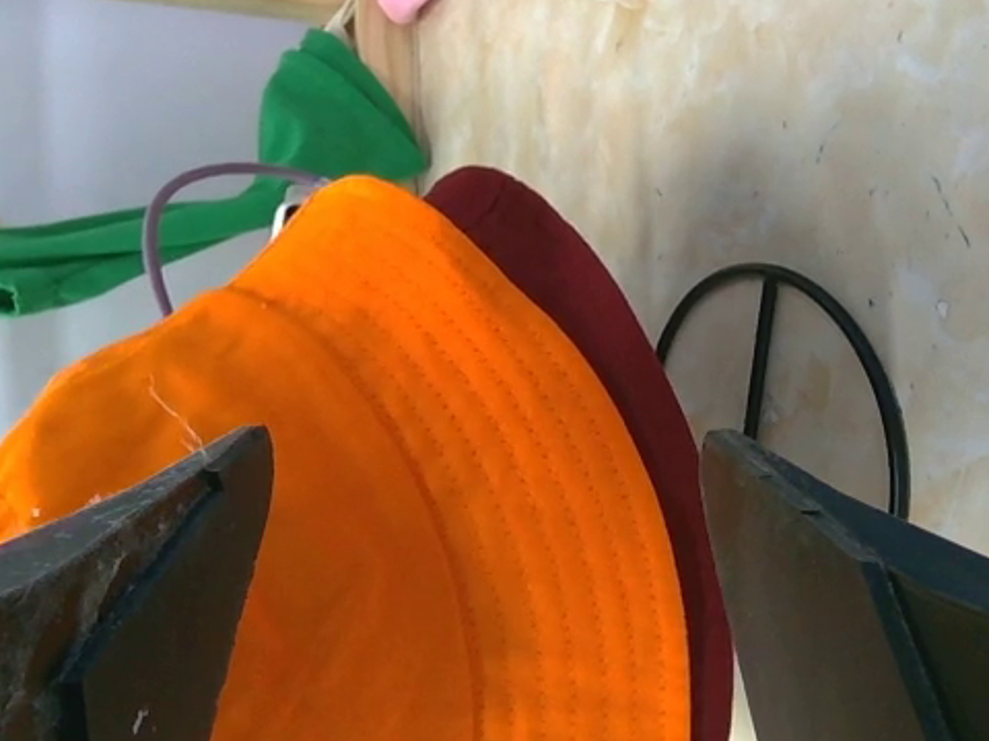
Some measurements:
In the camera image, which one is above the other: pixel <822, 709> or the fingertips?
the fingertips

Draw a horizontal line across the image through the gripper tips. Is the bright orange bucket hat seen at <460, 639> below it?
yep

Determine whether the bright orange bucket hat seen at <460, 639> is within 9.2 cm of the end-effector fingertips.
yep

